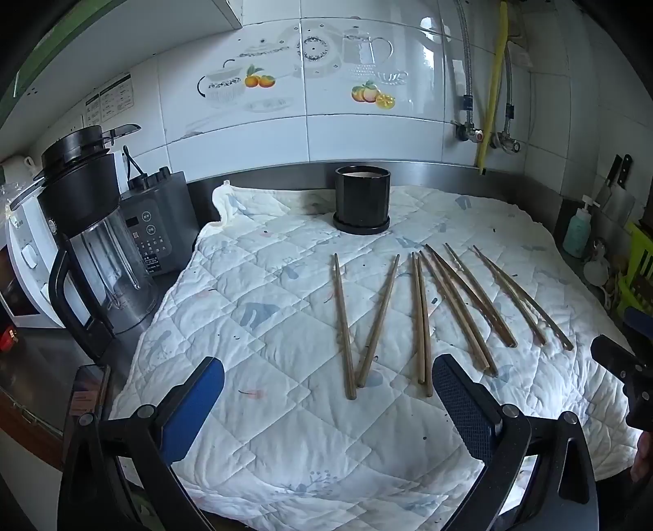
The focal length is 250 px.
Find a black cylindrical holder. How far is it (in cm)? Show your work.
Position in the image: (362, 200)
Edge pixels: (335, 200), (389, 200)
Size in the image = 389 - 335 = 54 px
Actual size ≈ 10.1 cm
Distance from the camera = focal length × actual size / size in the image = 250 × 10.1 / 54 = 46.8 cm
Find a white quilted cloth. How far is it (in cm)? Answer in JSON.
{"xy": [265, 429], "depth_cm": 18.9}
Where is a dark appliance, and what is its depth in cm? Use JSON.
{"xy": [157, 229], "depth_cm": 34.6}
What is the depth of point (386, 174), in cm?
44.6
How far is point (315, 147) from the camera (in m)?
0.50
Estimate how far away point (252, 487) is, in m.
0.15
